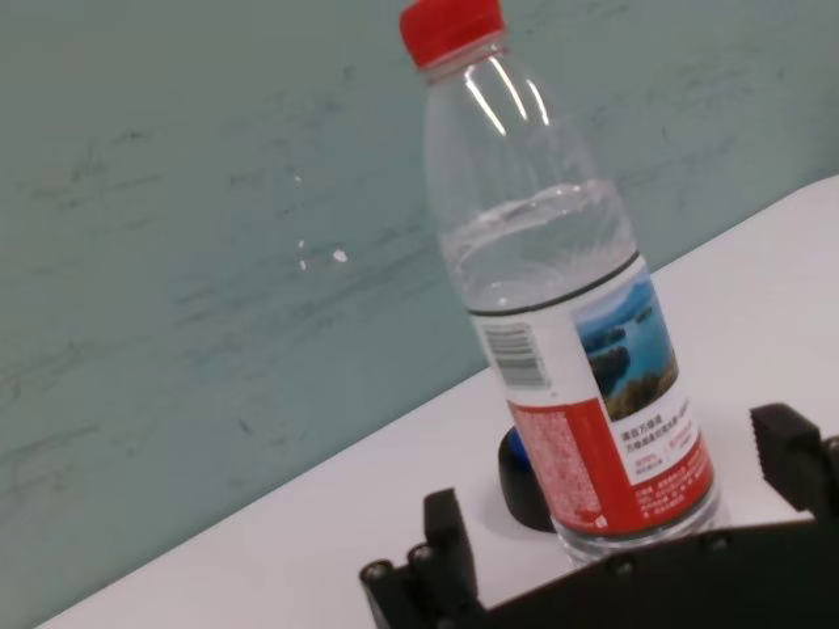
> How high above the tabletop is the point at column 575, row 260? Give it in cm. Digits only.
14.0
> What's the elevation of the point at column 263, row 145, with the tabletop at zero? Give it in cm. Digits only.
21.0
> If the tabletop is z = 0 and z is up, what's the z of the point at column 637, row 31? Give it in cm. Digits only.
18.5
